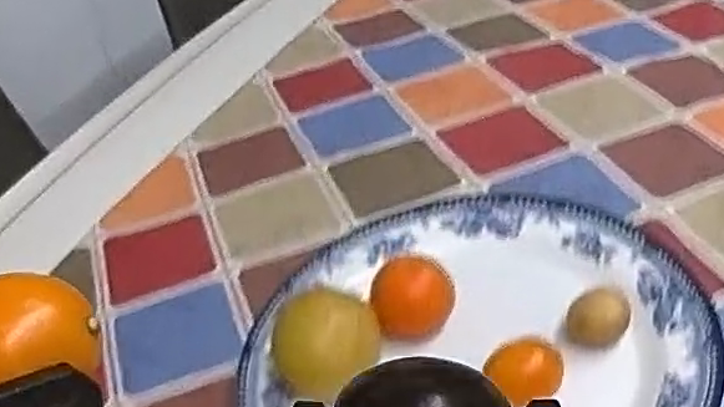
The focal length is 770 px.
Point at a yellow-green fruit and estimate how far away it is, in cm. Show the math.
Pixel: (325, 335)
Opposite edges: (280, 378), (364, 301)
Size in the image = sqrt((364 - 280)**2 + (378 - 301)**2) = 114 px
Real size ~ 4.9 cm
Depth = focal length * real size / size in the image = 770 * 4.9 / 114 = 33.1 cm
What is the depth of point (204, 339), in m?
0.382
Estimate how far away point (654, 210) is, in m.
0.416
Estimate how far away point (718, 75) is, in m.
0.526
